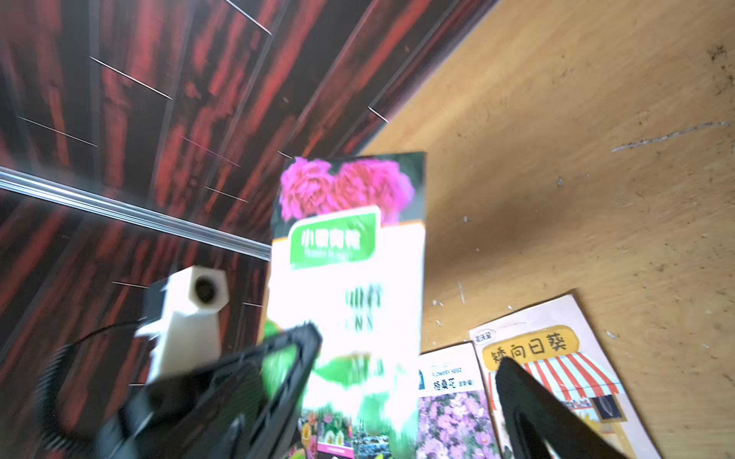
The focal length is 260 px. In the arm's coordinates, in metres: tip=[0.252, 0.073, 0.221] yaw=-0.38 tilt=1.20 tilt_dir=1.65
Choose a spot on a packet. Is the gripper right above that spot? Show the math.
Packet: pixel (345, 282)
Going straight down, the gripper lands at: (566, 383)
Error right in the image ≈ -0.038 m
Error up in the image ≈ 0.045 m
Image right, in the arm's axes = (cos(yaw), sin(yaw)) = (cos(-0.38), sin(-0.38)) = (0.929, -0.371)
Image up, in the arm's axes = (-sin(yaw), cos(yaw)) = (0.371, 0.929)
Move = error right · image right + error up · image up = -0.038 · (0.929, -0.371) + 0.045 · (0.371, 0.929) = (-0.019, 0.056) m
Target = tip + move = (0.252, 0.073) + (-0.019, 0.056) = (0.233, 0.129) m
Distance to move = √((-0.019)² + 0.056²) = 0.059 m
Lined up (within 0.02 m)? 0.059 ≥ 0.02, so no
